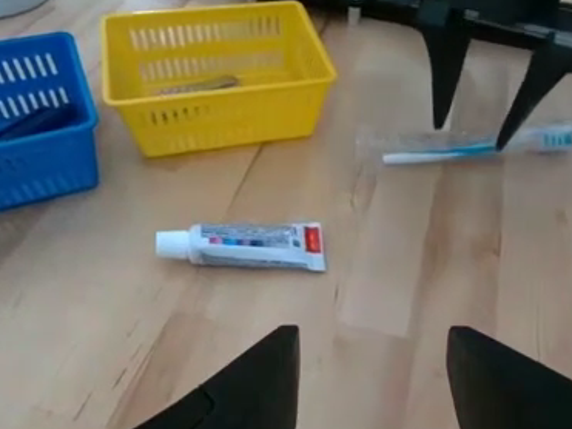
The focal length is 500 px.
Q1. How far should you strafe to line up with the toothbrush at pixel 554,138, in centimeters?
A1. 16.3 cm to the right.

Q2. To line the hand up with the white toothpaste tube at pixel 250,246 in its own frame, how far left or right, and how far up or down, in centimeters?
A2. 5.9 cm to the left / 3.5 cm down.

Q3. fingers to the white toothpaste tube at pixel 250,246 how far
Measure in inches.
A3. 7.8 in.

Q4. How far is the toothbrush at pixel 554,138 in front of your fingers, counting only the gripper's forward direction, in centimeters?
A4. 30.3 cm.

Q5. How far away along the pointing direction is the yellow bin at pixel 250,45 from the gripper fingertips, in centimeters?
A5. 35.4 cm.

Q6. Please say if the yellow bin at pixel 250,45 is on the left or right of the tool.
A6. Left.

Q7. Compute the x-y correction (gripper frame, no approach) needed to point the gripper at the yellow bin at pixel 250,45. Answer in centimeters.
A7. 7.8 cm to the left / 8.6 cm up.

